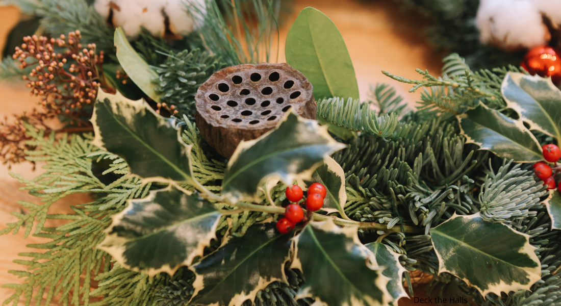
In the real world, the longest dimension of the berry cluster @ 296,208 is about 3.6 cm.
